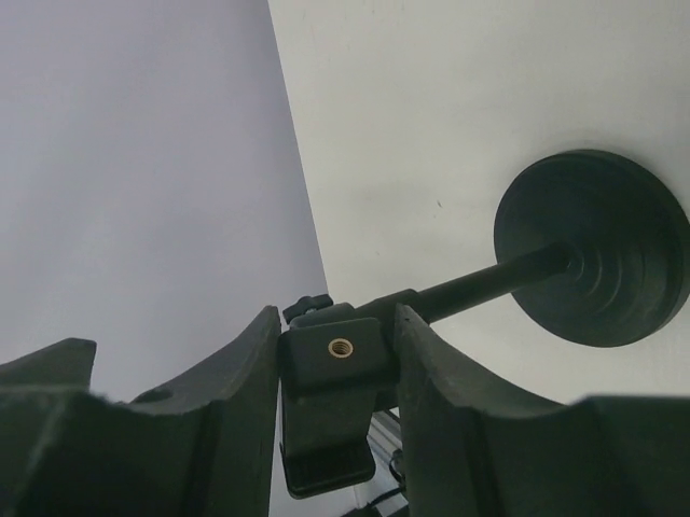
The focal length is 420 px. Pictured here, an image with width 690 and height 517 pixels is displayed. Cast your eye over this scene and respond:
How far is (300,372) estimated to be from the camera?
0.122m

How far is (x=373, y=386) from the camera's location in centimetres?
12.4

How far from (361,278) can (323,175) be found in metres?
0.141

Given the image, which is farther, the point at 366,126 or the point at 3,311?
the point at 3,311

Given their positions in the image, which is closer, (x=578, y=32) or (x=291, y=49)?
(x=578, y=32)

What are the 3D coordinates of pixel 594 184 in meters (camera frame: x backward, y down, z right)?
(-0.214, -0.041, 0.127)

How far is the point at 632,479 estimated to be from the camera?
3.0 centimetres

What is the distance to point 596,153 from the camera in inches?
8.43

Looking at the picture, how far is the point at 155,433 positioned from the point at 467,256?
12.31 inches

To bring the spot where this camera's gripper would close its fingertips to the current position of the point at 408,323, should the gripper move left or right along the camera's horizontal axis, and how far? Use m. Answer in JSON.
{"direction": "right", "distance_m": 0.019}

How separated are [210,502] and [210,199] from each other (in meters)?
0.611

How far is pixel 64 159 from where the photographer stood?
544 millimetres

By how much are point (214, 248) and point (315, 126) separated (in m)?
0.250

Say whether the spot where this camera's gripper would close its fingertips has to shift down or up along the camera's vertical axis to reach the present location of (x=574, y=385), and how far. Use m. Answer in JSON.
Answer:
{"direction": "down", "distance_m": 0.061}

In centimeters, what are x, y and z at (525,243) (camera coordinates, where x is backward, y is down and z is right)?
(-26.0, -1.3, 11.1)

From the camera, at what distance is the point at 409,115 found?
352 millimetres

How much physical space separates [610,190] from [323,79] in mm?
349

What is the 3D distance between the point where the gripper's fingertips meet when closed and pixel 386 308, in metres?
0.031

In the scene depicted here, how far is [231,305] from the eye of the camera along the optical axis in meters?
0.664

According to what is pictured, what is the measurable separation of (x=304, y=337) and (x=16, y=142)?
0.585 metres

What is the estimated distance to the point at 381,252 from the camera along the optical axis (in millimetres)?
460

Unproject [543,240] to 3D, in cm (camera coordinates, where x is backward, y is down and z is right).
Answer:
(-24.8, -1.4, 11.7)

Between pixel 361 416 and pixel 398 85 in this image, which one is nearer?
pixel 361 416

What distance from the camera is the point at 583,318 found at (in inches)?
9.53

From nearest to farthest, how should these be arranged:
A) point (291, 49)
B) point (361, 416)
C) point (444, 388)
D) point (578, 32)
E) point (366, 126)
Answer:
point (444, 388), point (361, 416), point (578, 32), point (366, 126), point (291, 49)

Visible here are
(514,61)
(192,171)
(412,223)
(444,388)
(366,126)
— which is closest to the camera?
(444,388)

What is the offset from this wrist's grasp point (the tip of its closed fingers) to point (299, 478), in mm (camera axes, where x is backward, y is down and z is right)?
(-7, 63, -16)
